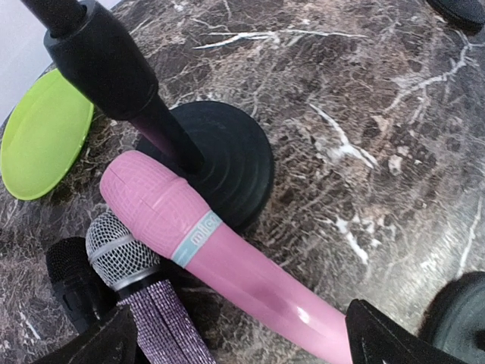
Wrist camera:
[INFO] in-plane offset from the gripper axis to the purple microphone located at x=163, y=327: 4.6 centimeters left, then 4.7 centimeters down
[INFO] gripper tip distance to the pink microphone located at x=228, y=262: 4.2 centimeters
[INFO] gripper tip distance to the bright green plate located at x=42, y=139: 26.6 centimeters
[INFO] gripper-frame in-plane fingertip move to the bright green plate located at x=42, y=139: 21.0 centimeters left, then 3.9 centimeters up
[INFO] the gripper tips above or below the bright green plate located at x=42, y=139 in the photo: below
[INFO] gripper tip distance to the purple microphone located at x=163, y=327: 7.1 centimeters
